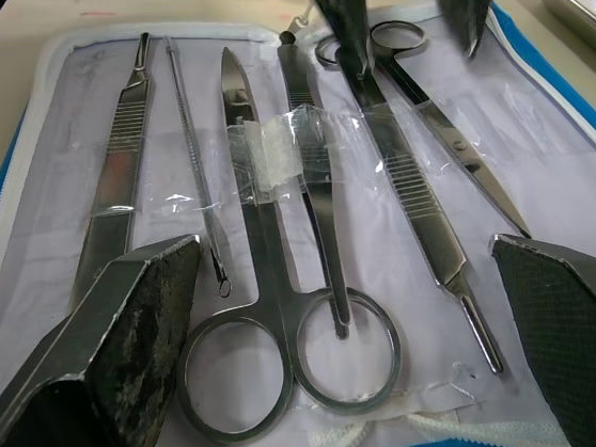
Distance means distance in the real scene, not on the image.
Quick check: how far is the spot at pixel (x=156, y=229) from the spot at pixel (x=175, y=67)? About 7.2 cm
Estimate how far from the lens the spot at pixel (x=548, y=3) is. About 19.8 cm
Is the spot at pixel (x=175, y=67) nearer to the camera than the spot at pixel (x=55, y=216), or the other way round? The spot at pixel (x=55, y=216)
The spot at pixel (x=156, y=229) and the spot at pixel (x=529, y=126): how much farther off is the second one? About 2.4 cm
Straight-line distance, the spot at pixel (x=468, y=436) to the spot at pixel (x=528, y=3)? About 21.3 cm
I'd like the distance from the camera to the spot at pixel (x=468, y=436). About 7.8 cm
Guess how far the spot at pixel (x=528, y=3) is from the lens. About 20.4 cm
